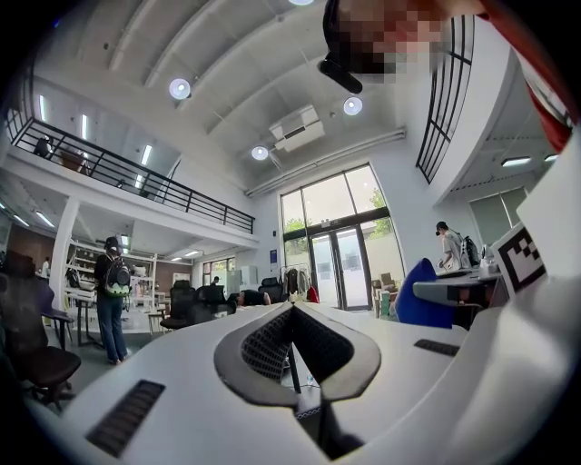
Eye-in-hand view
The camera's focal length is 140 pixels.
Could you check which is nearer to the camera, the point at (323, 109) or the point at (235, 253)? Use a full sentence.
Looking at the point at (323, 109) and the point at (235, 253), what sits nearer the lens is the point at (323, 109).
Could you check which is nearer to the camera, the point at (178, 165) or the point at (242, 215)? Use a full sentence.
Looking at the point at (178, 165) and the point at (242, 215), what sits nearer the lens is the point at (178, 165).
What's the distance between the point at (235, 253) and the point at (388, 152)? (in m) Use a full sentence.
In the real scene, the point at (235, 253) and the point at (388, 152) are separated by 7.20 m, point to point.
